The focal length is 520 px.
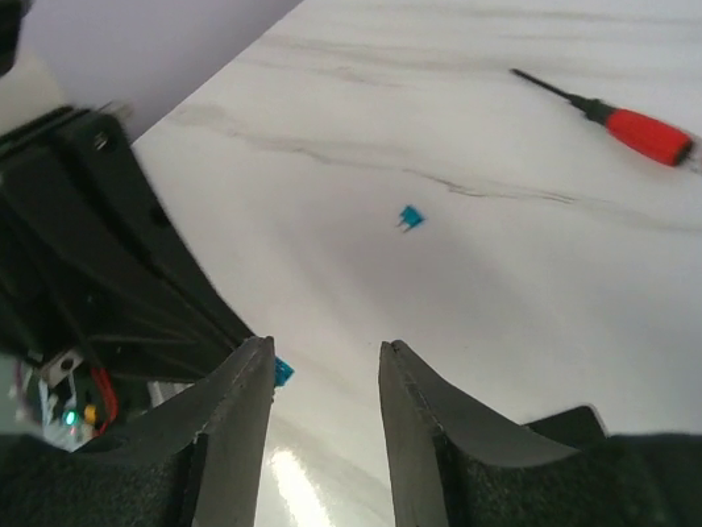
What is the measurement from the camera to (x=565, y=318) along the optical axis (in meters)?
0.334

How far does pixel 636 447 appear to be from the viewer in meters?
0.034

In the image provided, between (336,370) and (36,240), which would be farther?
(336,370)

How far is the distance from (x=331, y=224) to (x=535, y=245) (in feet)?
0.566

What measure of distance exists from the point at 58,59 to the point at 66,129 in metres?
0.522

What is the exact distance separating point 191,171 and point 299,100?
0.145 meters

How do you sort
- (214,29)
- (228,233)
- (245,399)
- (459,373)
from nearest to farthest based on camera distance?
(245,399) → (459,373) → (228,233) → (214,29)

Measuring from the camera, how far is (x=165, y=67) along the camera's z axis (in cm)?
66.3

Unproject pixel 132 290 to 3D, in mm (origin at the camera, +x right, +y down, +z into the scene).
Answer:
(-79, 10, 183)

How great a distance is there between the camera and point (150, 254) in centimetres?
19.1

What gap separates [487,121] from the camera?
438 millimetres

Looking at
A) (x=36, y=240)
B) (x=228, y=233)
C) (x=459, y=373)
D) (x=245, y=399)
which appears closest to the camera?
(x=245, y=399)

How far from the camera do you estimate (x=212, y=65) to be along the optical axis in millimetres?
688

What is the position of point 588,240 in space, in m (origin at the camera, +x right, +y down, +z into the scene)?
(0.160, -0.015, 0.353)

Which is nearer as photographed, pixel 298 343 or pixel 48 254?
pixel 48 254

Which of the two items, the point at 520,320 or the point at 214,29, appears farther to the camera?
the point at 214,29

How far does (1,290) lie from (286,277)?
0.269m

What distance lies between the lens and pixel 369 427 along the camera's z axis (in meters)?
0.351

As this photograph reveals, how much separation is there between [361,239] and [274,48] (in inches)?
12.91

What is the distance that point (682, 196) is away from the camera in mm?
340

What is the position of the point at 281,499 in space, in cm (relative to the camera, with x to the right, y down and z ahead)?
(-4.8, 16.5, 35.1)

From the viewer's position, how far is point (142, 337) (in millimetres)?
201

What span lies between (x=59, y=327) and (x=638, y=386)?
0.998 ft
